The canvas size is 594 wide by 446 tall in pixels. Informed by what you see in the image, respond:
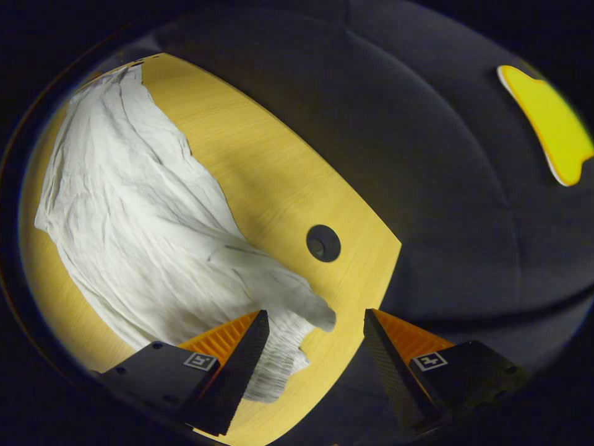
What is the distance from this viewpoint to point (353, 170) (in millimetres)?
326

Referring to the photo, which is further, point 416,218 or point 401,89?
point 416,218

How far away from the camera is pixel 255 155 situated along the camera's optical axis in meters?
0.268

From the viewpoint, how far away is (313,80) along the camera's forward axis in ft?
0.725

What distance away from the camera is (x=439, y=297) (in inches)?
11.10

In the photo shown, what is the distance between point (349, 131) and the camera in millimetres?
266

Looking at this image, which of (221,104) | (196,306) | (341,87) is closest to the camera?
(196,306)

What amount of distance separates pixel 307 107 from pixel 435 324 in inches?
20.12

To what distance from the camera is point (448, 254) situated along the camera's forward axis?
0.285 m

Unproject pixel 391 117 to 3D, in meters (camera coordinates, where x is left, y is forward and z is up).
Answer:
(-0.120, 0.204, 0.160)

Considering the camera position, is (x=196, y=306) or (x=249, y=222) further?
(x=249, y=222)

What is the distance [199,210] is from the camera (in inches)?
7.10

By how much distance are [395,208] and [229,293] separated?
30.7 centimetres

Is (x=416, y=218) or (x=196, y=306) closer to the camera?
(x=196, y=306)

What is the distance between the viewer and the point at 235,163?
24.3 centimetres

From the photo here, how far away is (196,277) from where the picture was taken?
15.2 cm

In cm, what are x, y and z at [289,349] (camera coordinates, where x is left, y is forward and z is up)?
(1.0, 16.0, -14.3)

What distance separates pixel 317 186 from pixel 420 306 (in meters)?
0.336

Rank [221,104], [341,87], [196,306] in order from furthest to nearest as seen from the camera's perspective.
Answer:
[221,104] → [341,87] → [196,306]

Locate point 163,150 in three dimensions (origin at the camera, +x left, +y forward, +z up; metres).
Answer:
(0.164, 0.183, 0.099)

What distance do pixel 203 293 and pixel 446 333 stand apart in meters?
0.403

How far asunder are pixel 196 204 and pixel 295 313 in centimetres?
16.0

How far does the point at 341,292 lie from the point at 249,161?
232 mm
